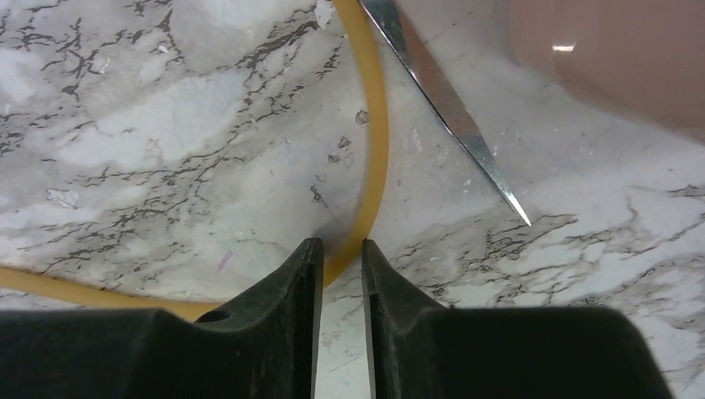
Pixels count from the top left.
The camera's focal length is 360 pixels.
The spot at 629,279 and the spot at 47,36: which of them is farther from the lens?
Answer: Probably the spot at 629,279.
i need the depth for the tube at 378,150
Answer in centimeters.
Answer: I'd say 13.8 cm.
The spot at 20,81 from the tube at 378,150, distance? Answer in centimeters.
Answer: Just about 12.7 cm.
In three-dimensional space, how far apart are the spot at 417,333 and the spot at 135,61? Answer in centimeters.
Answer: 13.3 cm or so.
How much distance separates the camera from the spot at 336,141? Answer in centimeters.
Answer: That's 13.6 cm.
What's the distance to the spot at 20,81 from the camera position? Answer in centimeters.
Answer: Approximately 12.3 cm.
the depth at the spot at 135,61? Answer in centimeters.
Answer: Estimated at 12.2 cm.
What is the distance between the spot at 47,36 and the spot at 336,141, measured point to point? Answer in centimeters.
Answer: Straight line: 10.2 cm.
